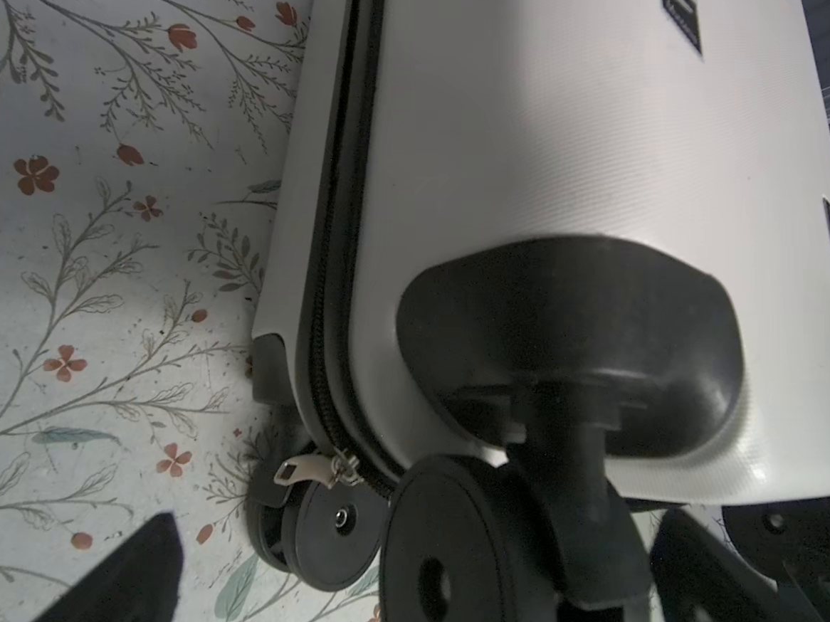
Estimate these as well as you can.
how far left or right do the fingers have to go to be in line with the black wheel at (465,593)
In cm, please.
1.1 right

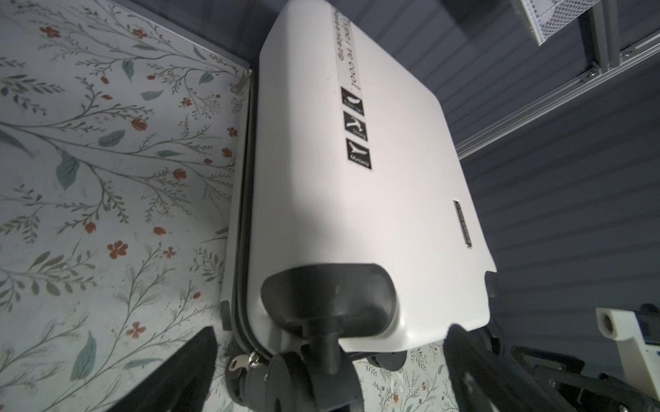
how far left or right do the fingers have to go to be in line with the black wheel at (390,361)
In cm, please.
9.8 right

